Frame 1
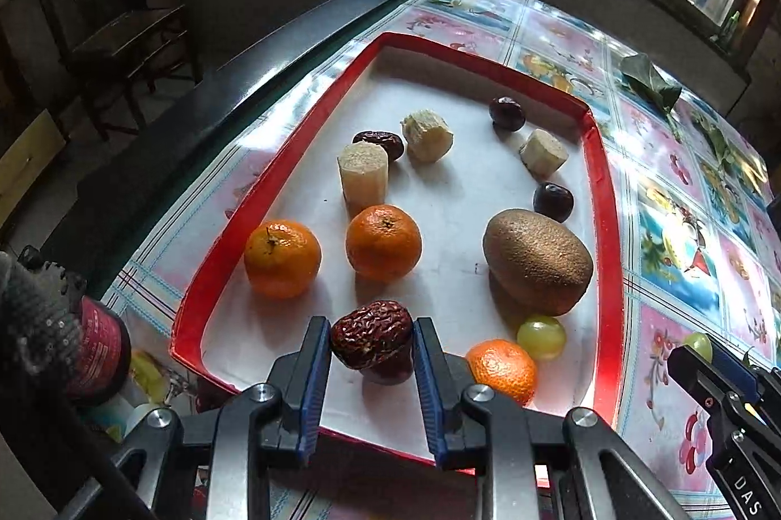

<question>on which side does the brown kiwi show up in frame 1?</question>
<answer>right</answer>
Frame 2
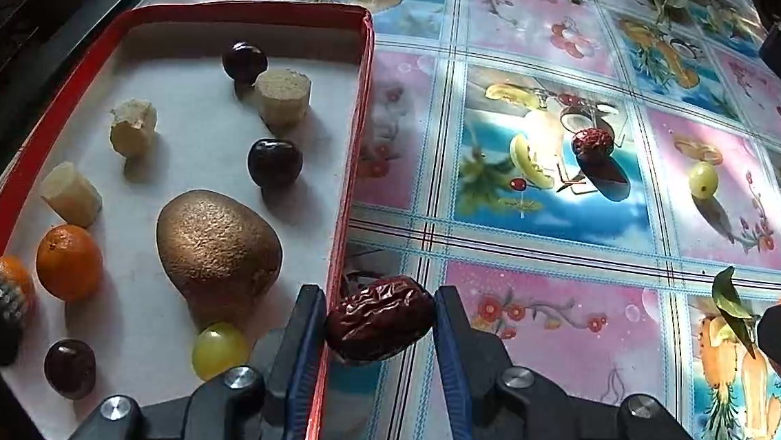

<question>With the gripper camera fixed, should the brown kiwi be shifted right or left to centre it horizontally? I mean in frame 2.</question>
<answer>right</answer>
